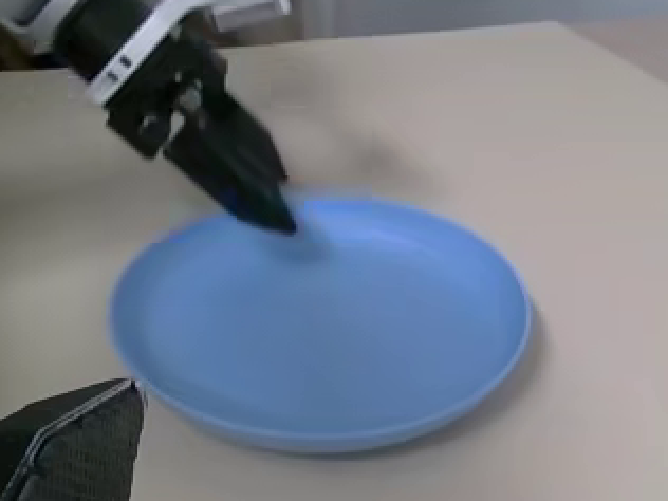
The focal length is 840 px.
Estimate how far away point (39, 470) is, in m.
0.071
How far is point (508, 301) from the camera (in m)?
0.381
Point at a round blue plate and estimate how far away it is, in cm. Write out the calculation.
Pixel: (345, 335)
Endpoints: (110, 325), (529, 325)
Size in pixels = 529 - 110 = 419 px
True size: about 17.8 cm
Distance from the camera = focal length * true size / size in pixels = 840 * 17.8 / 419 = 35.7 cm
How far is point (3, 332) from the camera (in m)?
0.377
